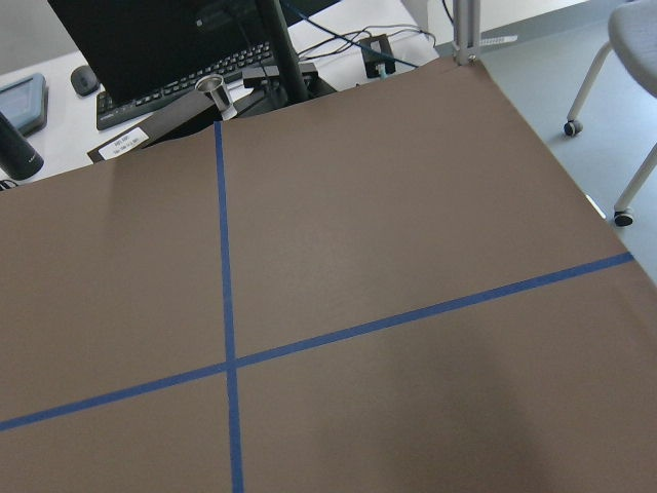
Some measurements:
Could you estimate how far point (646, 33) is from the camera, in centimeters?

Point (646, 33) sits about 130.2 cm away.

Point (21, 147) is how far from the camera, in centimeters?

Around 90.3 cm.

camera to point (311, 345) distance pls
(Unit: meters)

Looks like 0.466 m.

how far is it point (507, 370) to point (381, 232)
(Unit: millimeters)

They're about 198 mm apart.

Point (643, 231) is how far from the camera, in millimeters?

That's 1454 mm.

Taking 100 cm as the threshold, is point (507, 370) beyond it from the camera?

no

